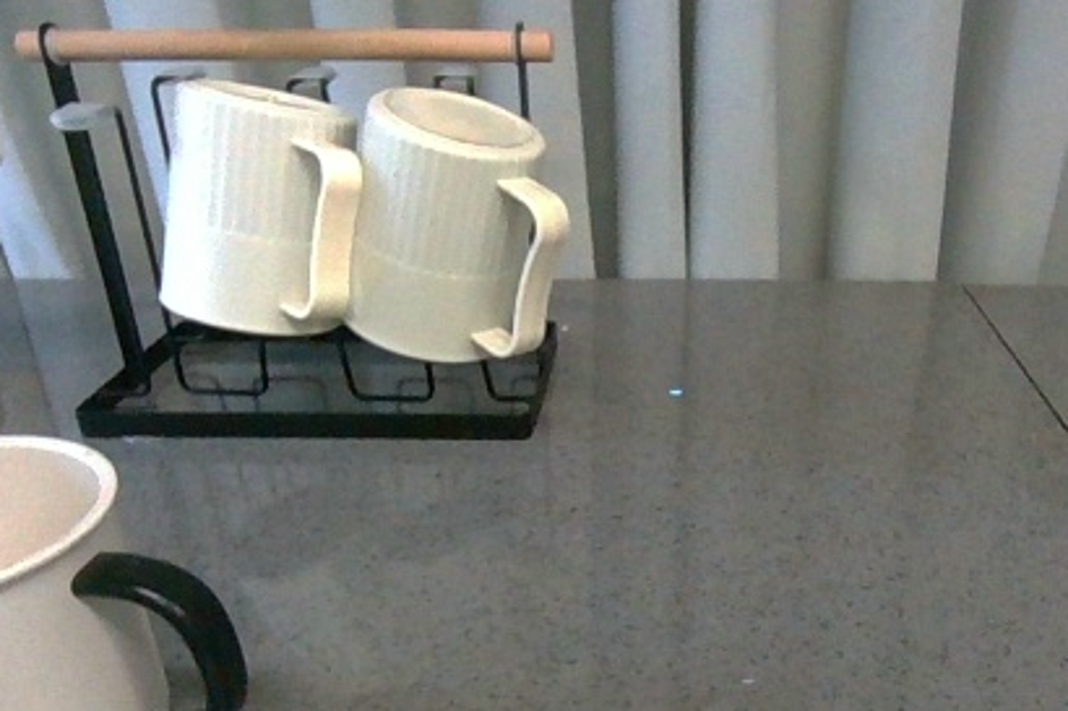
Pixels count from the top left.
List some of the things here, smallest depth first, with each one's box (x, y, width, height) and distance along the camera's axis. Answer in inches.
1. white mug: [346, 89, 222, 273]; 17.1 in
2. white mug: [159, 81, 200, 255]; 17.1 in
3. black dish rack: [16, 23, 541, 417]; 22.2 in

